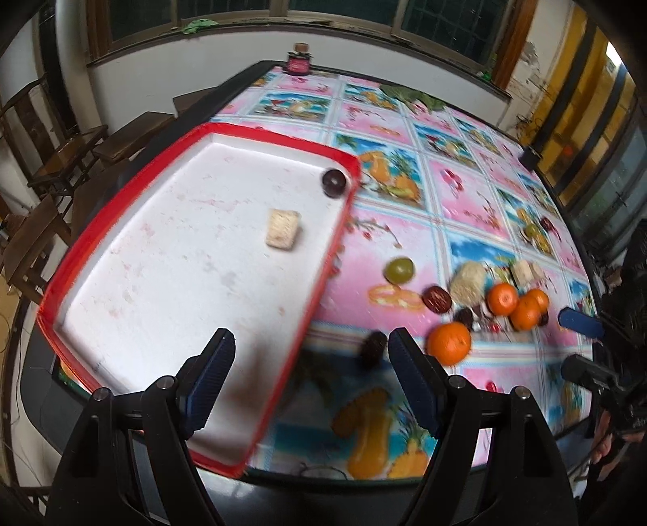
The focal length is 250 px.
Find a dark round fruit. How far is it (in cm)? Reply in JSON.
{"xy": [333, 181], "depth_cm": 23.3}
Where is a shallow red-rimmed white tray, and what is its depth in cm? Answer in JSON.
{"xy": [174, 261], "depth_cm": 18.4}
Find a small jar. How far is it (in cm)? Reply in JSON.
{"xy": [299, 57], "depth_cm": 44.5}
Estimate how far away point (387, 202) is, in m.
0.263
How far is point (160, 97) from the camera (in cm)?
112.3
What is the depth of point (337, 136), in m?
0.327
